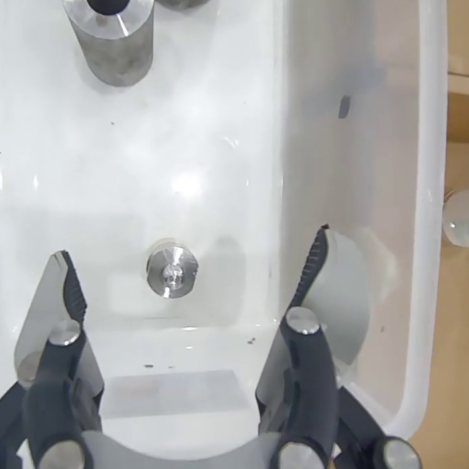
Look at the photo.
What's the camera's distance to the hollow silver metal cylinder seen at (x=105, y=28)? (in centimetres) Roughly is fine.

13

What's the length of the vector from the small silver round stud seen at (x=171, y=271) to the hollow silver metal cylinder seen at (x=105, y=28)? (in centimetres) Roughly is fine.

11

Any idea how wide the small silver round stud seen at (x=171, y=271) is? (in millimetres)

25

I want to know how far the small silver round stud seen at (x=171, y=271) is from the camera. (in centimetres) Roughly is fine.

15

